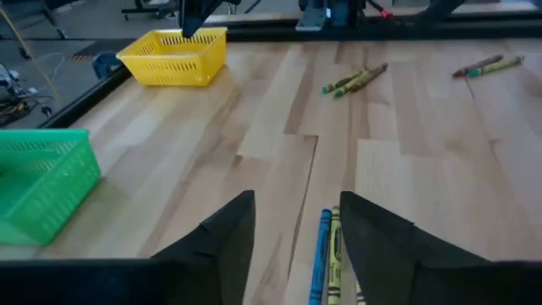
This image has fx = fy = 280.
Relative to the camera, the spot at pixel column 325, row 184 sits at a depth of 26.7 cm.
Comparing the spot at pixel column 191, row 139 with the spot at pixel column 303, row 285, the object at greater depth is the spot at pixel column 191, row 139.
The camera sees the spot at pixel column 0, row 117 at a depth of 213.4 cm.
The distance between the lens and the spot at pixel column 118, row 15 is 385.2 cm.
Looking through the camera, the spot at pixel column 99, row 13 is about 401.9 cm away.
